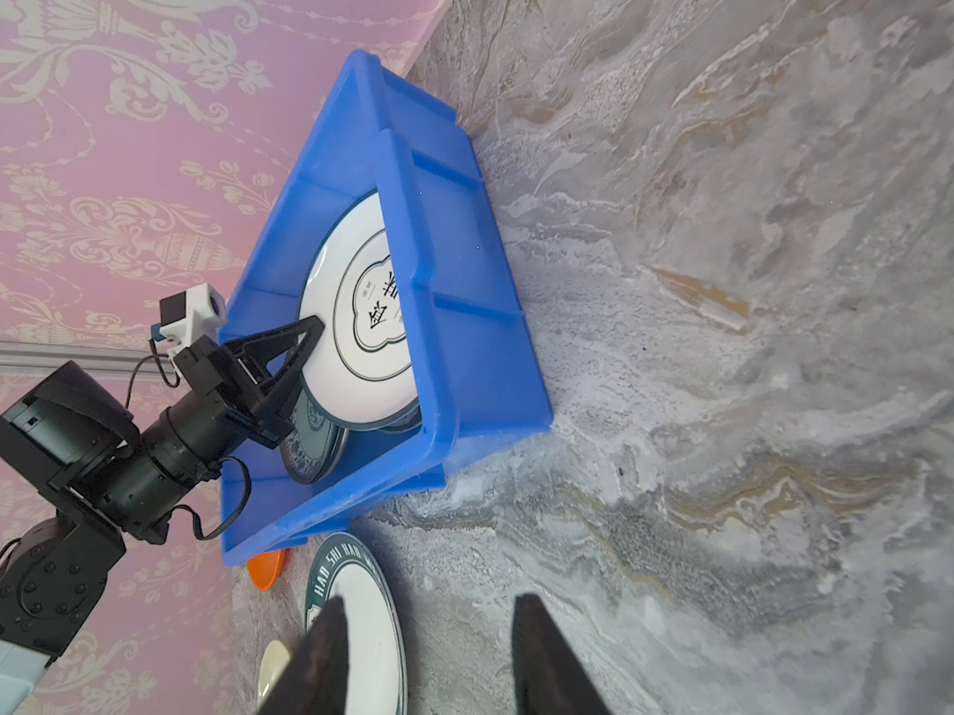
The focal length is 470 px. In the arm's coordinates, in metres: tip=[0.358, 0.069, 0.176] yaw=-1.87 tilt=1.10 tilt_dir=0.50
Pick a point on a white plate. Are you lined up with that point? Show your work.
White plate: pixel (356, 371)
Going straight down, the gripper lands at: (753, 538)
Error right in the image ~ -0.244 m
Error up in the image ~ 0.093 m
Image right, in the arm's axes = (cos(yaw), sin(yaw)) = (cos(-1.87), sin(-1.87)) = (-0.295, -0.956)
Image up, in the arm's axes = (-sin(yaw), cos(yaw)) = (0.956, -0.295)
Move = error right * image right + error up * image up = -0.244 * (-0.295, -0.956) + 0.093 * (0.956, -0.295) = (0.161, 0.206) m
New position = tip + move = (0.358, 0.069) + (0.161, 0.206) = (0.519, 0.275) m
Length of the move = sqrt(0.161**2 + 0.206**2) = 0.261 m
Lined up (within 0.02 m)? 0.261 >= 0.02, so no
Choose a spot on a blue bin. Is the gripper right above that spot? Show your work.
Blue bin: pixel (389, 143)
Going straight down, the gripper lands at: (753, 538)
Error right in the image ~ -0.109 m
Error up in the image ~ 0.183 m
Image right, in the arm's axes = (cos(yaw), sin(yaw)) = (cos(-1.87), sin(-1.87)) = (-0.295, -0.956)
Image up, in the arm's axes = (-sin(yaw), cos(yaw)) = (0.956, -0.295)
Move = error right * image right + error up * image up = -0.109 * (-0.295, -0.956) + 0.183 * (0.956, -0.295) = (0.207, 0.050) m
New position = tip + move = (0.358, 0.069) + (0.207, 0.050) = (0.565, 0.119) m
Length of the move = sqrt(0.207**2 + 0.050**2) = 0.213 m
Lined up (within 0.02 m)? 0.213 >= 0.02, so no
